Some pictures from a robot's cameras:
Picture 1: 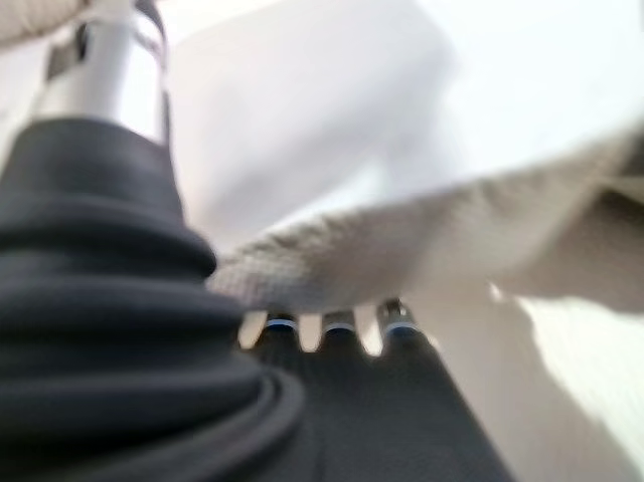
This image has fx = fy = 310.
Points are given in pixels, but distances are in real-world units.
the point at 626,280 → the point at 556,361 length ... 9.6 centimetres
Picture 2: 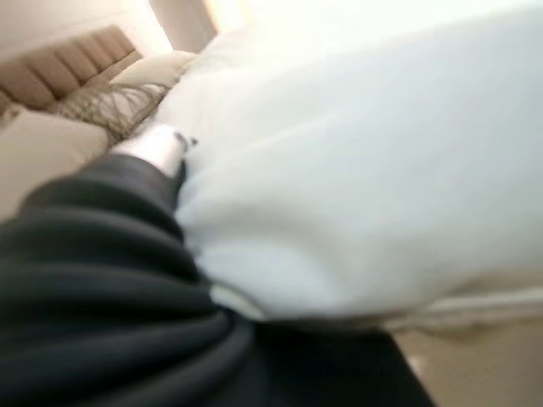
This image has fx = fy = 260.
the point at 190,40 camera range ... 284.0 centimetres
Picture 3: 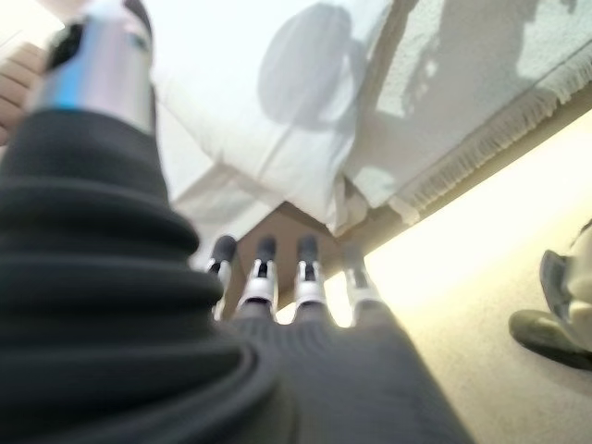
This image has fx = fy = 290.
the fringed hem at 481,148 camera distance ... 42.7 centimetres
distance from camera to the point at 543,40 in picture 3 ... 38.0 centimetres
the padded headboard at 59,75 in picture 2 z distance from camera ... 132.6 centimetres
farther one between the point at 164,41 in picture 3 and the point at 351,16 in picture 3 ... the point at 164,41 in picture 3
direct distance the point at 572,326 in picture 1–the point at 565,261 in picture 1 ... 5.1 centimetres
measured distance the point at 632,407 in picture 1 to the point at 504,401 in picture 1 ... 12.2 centimetres
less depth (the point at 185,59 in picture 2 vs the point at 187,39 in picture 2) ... the point at 185,59 in picture 2
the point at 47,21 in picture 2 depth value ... 140.6 centimetres
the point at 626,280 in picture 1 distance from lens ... 26.6 centimetres
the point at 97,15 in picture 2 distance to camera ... 180.5 centimetres
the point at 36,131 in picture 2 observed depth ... 89.0 centimetres
